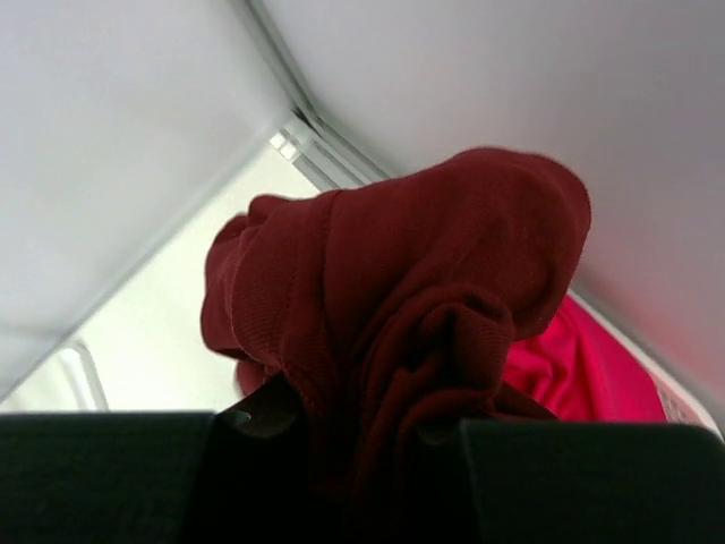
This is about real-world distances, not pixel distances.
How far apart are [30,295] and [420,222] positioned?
0.73 meters

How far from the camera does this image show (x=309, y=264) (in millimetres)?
94

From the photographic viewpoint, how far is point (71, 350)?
2.222 feet

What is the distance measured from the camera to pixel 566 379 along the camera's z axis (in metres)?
0.42

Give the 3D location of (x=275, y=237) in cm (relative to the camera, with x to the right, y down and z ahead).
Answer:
(-2.1, -0.9, 10.0)

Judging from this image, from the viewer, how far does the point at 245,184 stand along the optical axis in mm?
709

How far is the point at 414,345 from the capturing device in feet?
0.28

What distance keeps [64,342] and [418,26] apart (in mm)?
722

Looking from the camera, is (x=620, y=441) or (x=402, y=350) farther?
(x=402, y=350)

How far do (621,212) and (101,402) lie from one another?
711 millimetres

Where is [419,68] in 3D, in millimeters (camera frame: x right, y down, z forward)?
(43, -173, 369)

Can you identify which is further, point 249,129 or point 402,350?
point 249,129

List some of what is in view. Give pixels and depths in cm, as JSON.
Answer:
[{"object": "bunched cloth", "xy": [419, 261], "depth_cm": 9.1}]

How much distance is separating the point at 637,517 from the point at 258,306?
78 millimetres

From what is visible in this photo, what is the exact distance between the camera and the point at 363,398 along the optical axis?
0.275 feet

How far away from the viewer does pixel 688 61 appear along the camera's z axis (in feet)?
0.64

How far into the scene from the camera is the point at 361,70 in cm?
46.5
